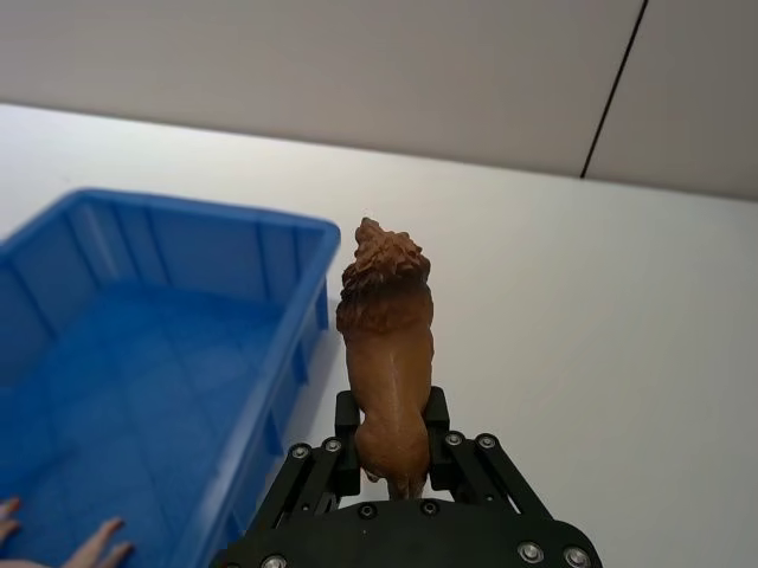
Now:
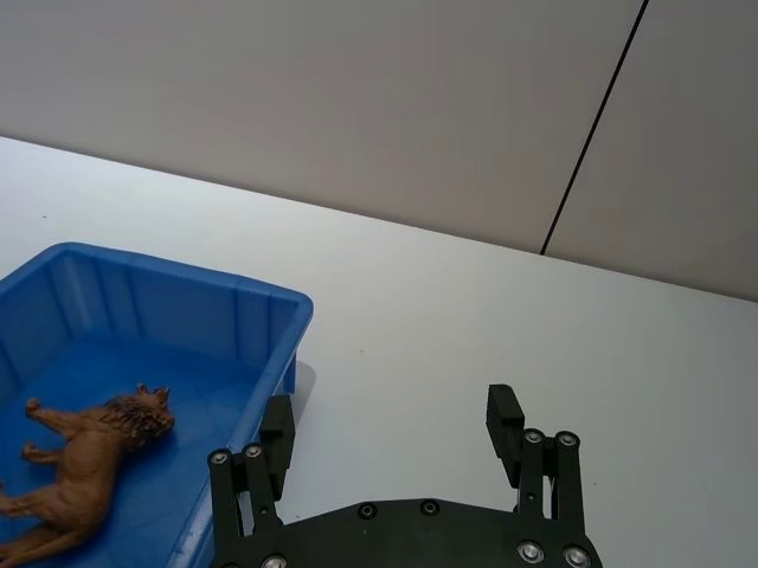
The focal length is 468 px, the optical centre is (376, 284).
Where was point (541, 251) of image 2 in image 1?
[581, 175]
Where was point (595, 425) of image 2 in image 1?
[650, 347]
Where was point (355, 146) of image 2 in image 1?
[373, 77]
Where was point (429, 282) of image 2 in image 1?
[461, 214]
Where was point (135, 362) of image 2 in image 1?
[164, 309]
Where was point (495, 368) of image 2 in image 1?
[538, 296]
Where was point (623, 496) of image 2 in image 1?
[687, 416]
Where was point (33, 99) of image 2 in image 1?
[40, 61]
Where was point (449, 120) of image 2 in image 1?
[472, 37]
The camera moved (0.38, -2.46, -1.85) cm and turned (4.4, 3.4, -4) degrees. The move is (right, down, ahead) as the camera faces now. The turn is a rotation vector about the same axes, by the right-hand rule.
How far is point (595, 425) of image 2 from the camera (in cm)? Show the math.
Match in image 1: (650, 347)
Lens distortion: small
Without the rotation = (650, 347) rotated by (-4.4, -3.4, 4) degrees = (611, 399)
Parallax in y = 399 - 425 = -26 px
Pixels from centre = 399 - 284 = 115 px
Depth = (focal length * move down - pixels from centre * move ahead) / parallax = (468 * (-2.46) - 115 * (-1.85)) / (-26) = (-1151.28 - (-212.75)) / (-26) = -938.53 / (-26) = 36.1 cm
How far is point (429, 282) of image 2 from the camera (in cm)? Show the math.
Match in image 1: (461, 214)
Lens distortion: small
Without the rotation = (461, 214) rotated by (-4.4, -3.4, 4) degrees = (435, 256)
Parallax in y = 256 - 282 = -26 px
Pixels from centre = 256 - 284 = -28 px
Depth = (focal length * move down - pixels from centre * move ahead) / parallax = (468 * (-2.46) - (-28) * (-1.85)) / (-26) = (-1151.28 - 51.8) / (-26) = -1203.08 / (-26) = 46.3 cm
